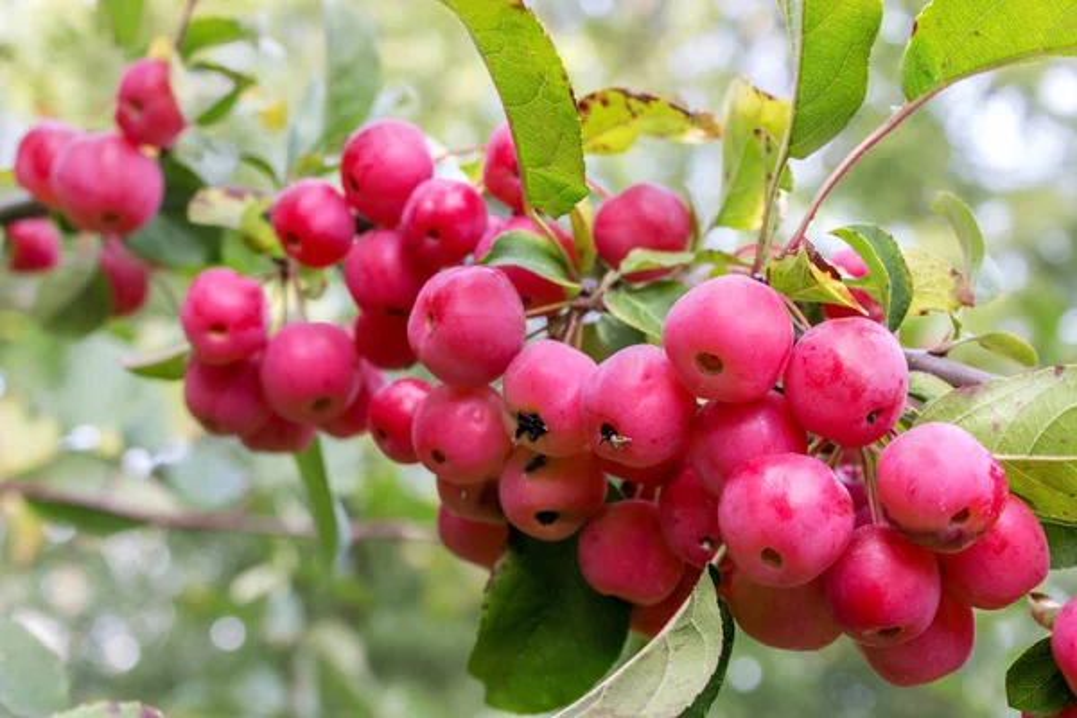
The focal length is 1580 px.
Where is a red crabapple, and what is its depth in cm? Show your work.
Location: (785, 519)
Edge pixels: (722, 490), (848, 544)
Apparent span = sqrt((848 - 722)**2 + (544 - 490)**2) = 137 px
True span ~ 2.4 cm
Depth = focal length * true span / apparent span = 1580 * 2.4 / 137 = 27.7 cm
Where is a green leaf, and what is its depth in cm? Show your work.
Location: (749, 153)
Edge pixels: (740, 228), (756, 88)
Apparent span = sqrt((756 - 740)**2 + (228 - 88)**2) = 141 px
True span ~ 3.2 cm
Depth = focal length * true span / apparent span = 1580 * 3.2 / 141 = 35.9 cm
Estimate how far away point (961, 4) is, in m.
0.31
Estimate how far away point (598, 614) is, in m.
0.35
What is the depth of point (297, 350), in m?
0.36
